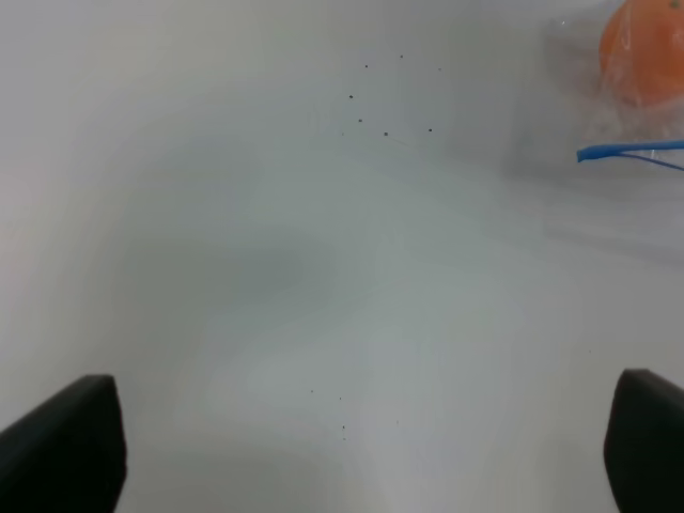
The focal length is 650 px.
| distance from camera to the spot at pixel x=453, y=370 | 39.9 centimeters |
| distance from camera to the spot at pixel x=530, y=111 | 50.1 centimeters |
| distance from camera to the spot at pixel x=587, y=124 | 49.6 centimeters |
